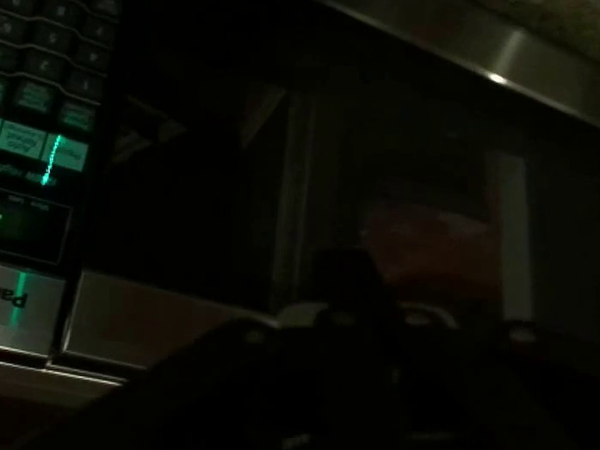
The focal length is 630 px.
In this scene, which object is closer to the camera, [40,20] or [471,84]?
[40,20]

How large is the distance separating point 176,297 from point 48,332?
64 mm

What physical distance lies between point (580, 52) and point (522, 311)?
206 millimetres

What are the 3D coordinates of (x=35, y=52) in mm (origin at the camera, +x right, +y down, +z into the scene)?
(-133, -87, 306)

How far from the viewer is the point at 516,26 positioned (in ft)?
1.566

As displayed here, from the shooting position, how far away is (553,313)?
44.7 cm

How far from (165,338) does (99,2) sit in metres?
0.184

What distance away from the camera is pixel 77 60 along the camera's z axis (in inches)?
12.44

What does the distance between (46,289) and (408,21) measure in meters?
0.296

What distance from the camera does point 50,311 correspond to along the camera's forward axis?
0.894ft

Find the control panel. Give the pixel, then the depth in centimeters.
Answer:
[39, 70], 30.5 centimeters

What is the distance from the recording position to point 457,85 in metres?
0.449

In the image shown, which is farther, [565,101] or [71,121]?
[565,101]

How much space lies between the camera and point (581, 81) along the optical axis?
1.638 ft

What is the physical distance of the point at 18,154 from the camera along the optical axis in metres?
0.287

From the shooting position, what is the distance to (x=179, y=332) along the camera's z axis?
0.303 m

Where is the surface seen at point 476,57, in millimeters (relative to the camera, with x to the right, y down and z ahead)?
(121, -117, 457)

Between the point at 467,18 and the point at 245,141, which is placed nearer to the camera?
the point at 245,141
